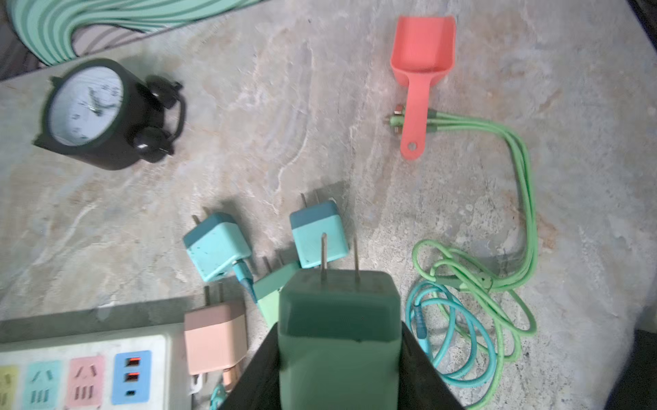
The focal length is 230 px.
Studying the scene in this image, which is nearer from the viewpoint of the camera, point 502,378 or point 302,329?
point 302,329

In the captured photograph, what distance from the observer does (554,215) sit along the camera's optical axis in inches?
7.59

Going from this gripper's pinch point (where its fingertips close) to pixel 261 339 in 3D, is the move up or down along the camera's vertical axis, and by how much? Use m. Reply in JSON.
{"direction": "down", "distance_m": 0.062}

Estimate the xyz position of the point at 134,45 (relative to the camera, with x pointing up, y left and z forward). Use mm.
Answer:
(189, 263, 298)

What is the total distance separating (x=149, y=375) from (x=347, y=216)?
0.195m

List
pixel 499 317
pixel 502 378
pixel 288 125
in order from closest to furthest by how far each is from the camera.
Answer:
pixel 499 317 < pixel 502 378 < pixel 288 125

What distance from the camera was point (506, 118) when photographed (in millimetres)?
214

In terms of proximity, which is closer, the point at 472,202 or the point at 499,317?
the point at 499,317

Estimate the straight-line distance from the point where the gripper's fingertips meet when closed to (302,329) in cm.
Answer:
2.7

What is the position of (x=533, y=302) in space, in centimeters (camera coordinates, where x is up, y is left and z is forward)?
(-7.5, -15.4, 18.2)

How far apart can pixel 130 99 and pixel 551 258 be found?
0.406 meters

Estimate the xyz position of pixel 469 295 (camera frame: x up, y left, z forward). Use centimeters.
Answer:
(-7.2, -10.7, 19.0)

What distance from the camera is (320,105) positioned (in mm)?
244

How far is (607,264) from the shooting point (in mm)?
180

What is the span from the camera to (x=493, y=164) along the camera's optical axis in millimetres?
207

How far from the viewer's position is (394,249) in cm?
20.4

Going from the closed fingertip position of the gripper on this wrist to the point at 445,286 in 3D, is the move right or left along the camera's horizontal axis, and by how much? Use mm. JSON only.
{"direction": "right", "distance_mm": 81}

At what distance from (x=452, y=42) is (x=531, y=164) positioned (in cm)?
12.2

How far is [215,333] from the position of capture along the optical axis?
0.599 ft

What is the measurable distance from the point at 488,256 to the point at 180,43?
15.99 inches

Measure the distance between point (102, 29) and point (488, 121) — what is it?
49.1 centimetres

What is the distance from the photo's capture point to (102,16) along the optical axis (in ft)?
0.982

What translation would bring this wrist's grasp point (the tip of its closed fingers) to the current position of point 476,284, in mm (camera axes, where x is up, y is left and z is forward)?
(-3, -95, 64)

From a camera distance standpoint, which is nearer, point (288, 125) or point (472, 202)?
point (472, 202)

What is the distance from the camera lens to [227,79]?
0.267 meters

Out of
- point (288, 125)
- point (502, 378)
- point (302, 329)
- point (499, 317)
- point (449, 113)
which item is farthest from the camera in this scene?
point (288, 125)

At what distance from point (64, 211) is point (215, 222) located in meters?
0.207
